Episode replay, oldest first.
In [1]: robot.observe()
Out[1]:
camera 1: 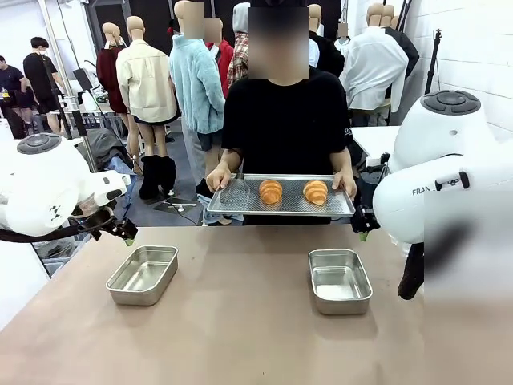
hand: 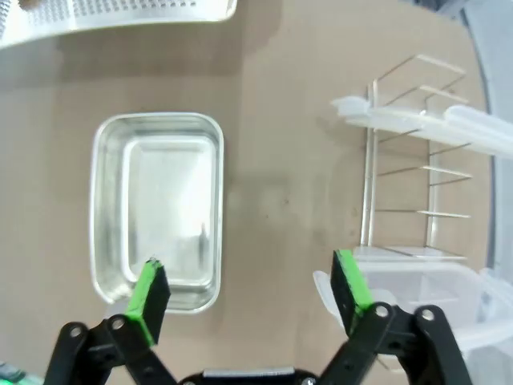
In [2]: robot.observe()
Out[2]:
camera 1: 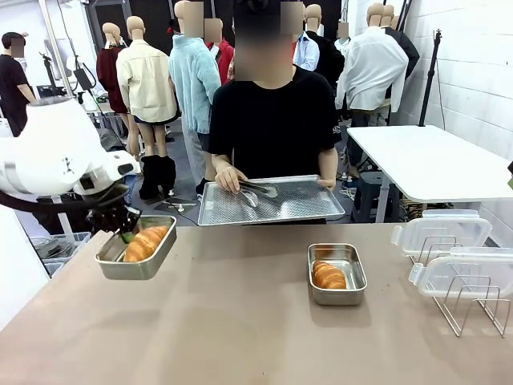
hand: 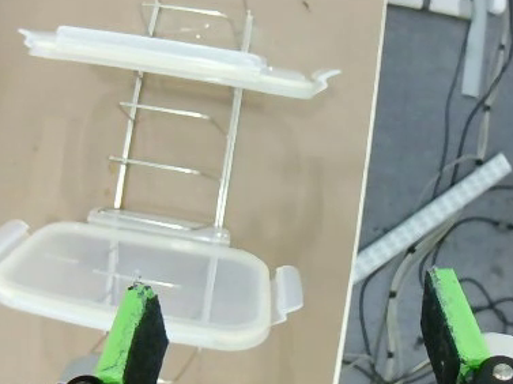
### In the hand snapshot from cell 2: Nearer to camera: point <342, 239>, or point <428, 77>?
Point <342, 239>

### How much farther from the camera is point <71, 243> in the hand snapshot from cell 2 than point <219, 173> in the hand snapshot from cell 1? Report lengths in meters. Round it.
0.09m

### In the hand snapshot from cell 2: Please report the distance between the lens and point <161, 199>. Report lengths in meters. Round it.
0.43m

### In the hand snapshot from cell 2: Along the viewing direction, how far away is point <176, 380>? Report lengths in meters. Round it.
0.42m

